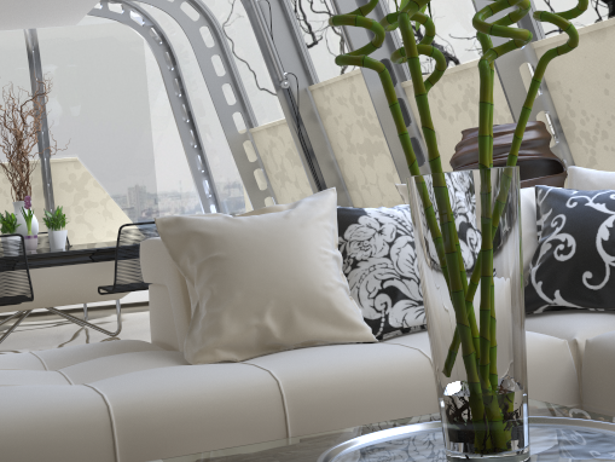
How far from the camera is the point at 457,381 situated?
1.90 meters

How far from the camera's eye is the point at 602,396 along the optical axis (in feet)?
10.1

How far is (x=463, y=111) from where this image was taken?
7076 millimetres

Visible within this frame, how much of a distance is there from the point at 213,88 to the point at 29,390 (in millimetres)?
7749

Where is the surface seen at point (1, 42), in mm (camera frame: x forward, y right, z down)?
(11298, -3285, -2020)

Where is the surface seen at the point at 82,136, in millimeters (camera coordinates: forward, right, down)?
(11845, -2516, -1062)

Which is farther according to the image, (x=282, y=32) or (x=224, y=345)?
(x=282, y=32)

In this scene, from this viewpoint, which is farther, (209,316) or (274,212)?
(274,212)

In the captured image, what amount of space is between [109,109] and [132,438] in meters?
9.52

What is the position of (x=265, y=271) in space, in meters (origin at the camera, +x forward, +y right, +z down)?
(3.23, -0.13, 0.12)

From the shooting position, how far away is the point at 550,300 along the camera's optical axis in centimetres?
350

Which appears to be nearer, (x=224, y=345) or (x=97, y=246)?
(x=224, y=345)

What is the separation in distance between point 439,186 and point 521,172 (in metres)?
3.89

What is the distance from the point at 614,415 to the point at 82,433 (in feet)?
4.81

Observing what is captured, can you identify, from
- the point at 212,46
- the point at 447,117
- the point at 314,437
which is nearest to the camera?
the point at 314,437

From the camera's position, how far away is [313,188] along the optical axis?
9055mm

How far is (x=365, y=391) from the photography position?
290 centimetres

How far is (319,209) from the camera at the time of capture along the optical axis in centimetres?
344

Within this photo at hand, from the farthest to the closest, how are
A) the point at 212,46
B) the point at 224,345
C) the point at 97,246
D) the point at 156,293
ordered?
the point at 212,46, the point at 97,246, the point at 156,293, the point at 224,345

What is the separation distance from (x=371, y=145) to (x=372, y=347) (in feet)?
17.5

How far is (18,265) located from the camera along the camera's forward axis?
7.59 m

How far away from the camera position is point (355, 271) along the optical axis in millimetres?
3420

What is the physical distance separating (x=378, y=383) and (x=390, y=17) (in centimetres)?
120
